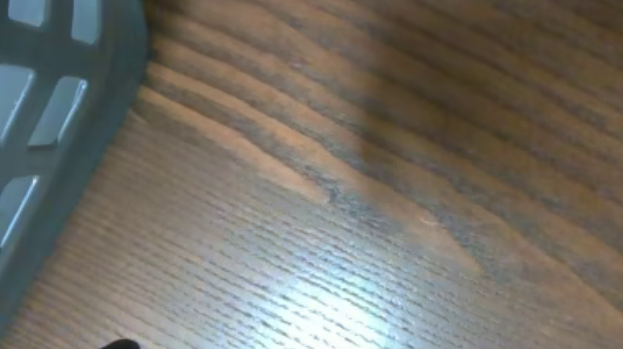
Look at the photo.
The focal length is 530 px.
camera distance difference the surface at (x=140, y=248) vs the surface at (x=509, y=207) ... 3.8 cm.
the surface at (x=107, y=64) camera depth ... 18.4 cm.
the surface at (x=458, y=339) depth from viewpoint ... 18.8 cm.
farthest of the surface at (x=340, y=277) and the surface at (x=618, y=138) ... The surface at (x=340, y=277).
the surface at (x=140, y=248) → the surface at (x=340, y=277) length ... 8.0 cm.
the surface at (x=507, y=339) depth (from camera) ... 18.4 cm.
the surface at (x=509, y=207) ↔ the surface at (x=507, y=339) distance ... 4.9 cm.
